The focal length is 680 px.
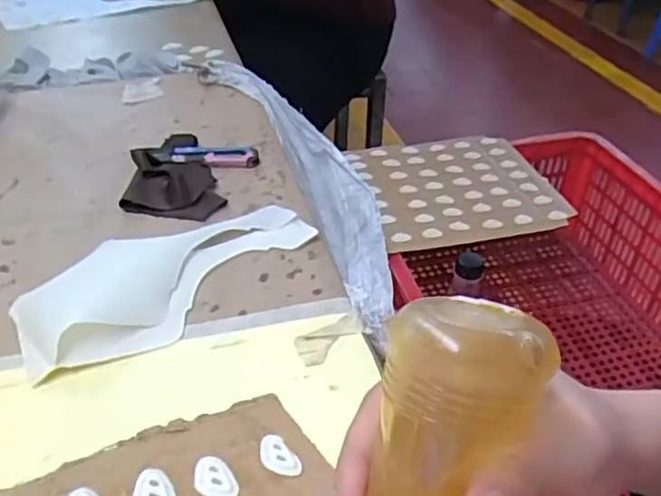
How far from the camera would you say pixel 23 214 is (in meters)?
0.477

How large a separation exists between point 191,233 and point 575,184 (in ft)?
2.503

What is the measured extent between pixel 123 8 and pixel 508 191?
595mm

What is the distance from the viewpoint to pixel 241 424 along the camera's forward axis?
33.5cm

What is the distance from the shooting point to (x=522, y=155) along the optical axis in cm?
100.9

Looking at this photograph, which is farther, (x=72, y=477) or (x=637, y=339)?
(x=637, y=339)

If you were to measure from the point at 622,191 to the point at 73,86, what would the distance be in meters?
0.751

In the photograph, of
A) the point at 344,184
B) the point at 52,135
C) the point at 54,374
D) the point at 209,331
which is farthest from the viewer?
the point at 344,184

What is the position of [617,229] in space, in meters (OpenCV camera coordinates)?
(0.427, -0.028, 1.009)

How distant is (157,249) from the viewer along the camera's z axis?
1.466 ft

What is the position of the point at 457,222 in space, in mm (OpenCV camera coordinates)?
(159, -32, 848)

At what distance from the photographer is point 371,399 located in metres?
0.229

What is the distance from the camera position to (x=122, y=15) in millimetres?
934

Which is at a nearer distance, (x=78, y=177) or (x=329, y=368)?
(x=329, y=368)

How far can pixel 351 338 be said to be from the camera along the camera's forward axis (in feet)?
1.292

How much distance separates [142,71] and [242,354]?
0.417 m

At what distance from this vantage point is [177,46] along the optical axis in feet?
2.787

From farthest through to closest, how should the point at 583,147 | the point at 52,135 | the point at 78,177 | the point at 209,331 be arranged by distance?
the point at 583,147
the point at 52,135
the point at 78,177
the point at 209,331

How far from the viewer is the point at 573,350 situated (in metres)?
0.910

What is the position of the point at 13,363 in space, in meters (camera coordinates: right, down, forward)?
(-0.175, 0.064, 0.373)

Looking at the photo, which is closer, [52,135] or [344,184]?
[52,135]

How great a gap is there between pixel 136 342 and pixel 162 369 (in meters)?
0.022

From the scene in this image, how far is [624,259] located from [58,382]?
2.830 feet
